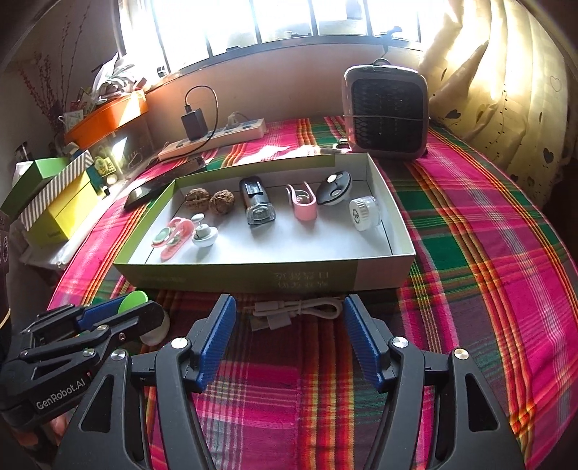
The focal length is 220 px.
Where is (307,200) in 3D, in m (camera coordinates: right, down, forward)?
(0.019, -0.040, 0.210)

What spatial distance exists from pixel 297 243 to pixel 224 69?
0.54 meters

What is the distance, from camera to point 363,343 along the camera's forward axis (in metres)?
0.08

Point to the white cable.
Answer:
(300, 309)

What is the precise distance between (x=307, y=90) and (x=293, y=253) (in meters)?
0.48

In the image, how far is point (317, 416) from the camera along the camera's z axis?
0.311 feet

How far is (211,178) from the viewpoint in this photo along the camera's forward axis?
0.827 ft

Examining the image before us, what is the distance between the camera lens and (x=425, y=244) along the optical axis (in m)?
0.16

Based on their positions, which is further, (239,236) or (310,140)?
(310,140)

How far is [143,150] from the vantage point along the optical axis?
51.9cm

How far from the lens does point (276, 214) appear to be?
0.22 metres

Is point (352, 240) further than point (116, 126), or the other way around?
point (116, 126)

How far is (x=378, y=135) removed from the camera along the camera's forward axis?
0.25 m

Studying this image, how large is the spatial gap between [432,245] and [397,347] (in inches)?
5.05

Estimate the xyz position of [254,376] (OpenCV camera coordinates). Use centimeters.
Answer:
(-2.0, 8.2, 11.7)

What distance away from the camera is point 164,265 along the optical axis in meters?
0.14

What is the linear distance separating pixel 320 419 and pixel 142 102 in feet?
2.40

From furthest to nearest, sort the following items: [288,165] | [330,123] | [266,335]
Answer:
[330,123] > [288,165] > [266,335]
